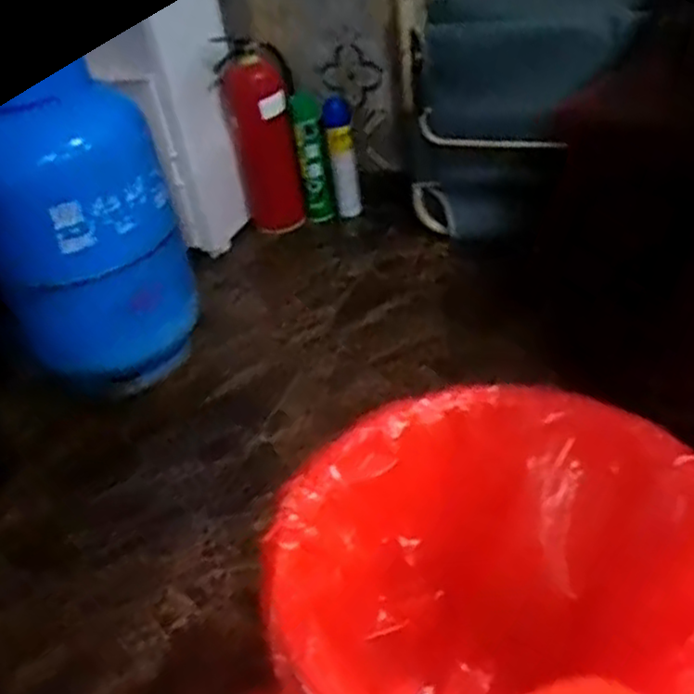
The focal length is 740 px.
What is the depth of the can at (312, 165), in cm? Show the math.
Edge pixels: (302, 91), (323, 222)
Physical size ≈ 31.6 cm
Size in the image = √((323 − 302)² + (222 − 91)²) = 133 px
Depth = focal length × physical size ÷ size in the image = 740 × 31.6 ÷ 133 = 175.8 cm
